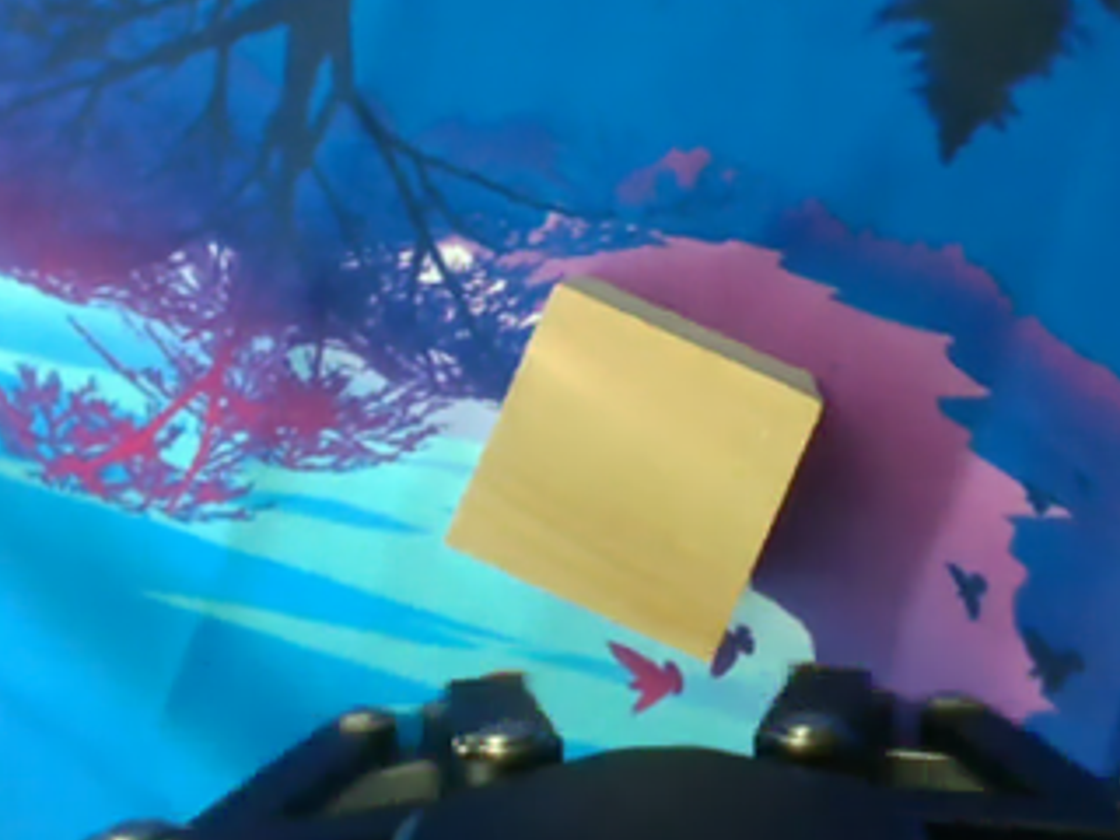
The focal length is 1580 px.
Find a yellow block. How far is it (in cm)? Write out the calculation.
Position in the image: (656, 425)
Opposite edges: (505, 406), (770, 524)
Span in the image = √((770 − 505)² + (524 − 406)²) = 290 px
Physical span ≈ 5.9 cm
Distance = focal length × physical span ÷ span in the image = 1580 × 5.9 ÷ 290 = 32.1 cm
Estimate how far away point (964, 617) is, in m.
0.374
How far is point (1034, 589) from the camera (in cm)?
37.3
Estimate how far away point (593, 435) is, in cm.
31.9
